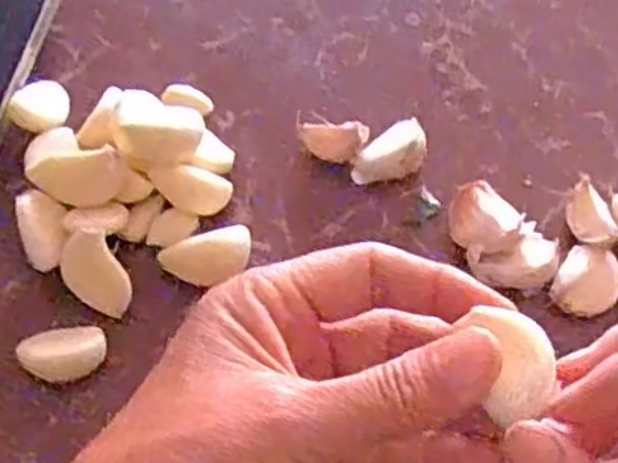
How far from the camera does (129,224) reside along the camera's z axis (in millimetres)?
327

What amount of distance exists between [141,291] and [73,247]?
0.099 feet

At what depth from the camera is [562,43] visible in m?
0.407

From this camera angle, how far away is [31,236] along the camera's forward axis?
1.019ft

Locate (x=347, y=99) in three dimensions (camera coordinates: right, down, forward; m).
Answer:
(0.017, -0.058, 0.378)

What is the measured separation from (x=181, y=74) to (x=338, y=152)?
0.081 meters

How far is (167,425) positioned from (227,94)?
187mm

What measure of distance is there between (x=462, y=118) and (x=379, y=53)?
5.0cm

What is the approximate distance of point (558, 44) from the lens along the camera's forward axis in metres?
0.406

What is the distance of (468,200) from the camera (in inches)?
13.16

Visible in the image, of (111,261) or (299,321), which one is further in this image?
(111,261)

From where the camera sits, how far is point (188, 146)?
333 mm

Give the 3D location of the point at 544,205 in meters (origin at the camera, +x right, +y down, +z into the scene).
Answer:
(0.099, -0.011, 0.358)

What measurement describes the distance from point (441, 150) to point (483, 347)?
0.528 feet

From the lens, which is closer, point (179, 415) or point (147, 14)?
point (179, 415)

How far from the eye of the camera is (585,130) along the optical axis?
15.03 inches

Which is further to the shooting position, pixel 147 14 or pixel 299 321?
pixel 147 14

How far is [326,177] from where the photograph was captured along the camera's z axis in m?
0.357

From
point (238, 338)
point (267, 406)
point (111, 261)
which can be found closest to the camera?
point (267, 406)

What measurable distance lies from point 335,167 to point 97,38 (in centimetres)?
12.3

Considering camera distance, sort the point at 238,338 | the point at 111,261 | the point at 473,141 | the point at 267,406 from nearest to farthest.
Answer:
the point at 267,406 → the point at 238,338 → the point at 111,261 → the point at 473,141

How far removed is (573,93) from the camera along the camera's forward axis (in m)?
0.392

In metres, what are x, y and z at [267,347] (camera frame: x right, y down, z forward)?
(-0.012, 0.033, 0.242)
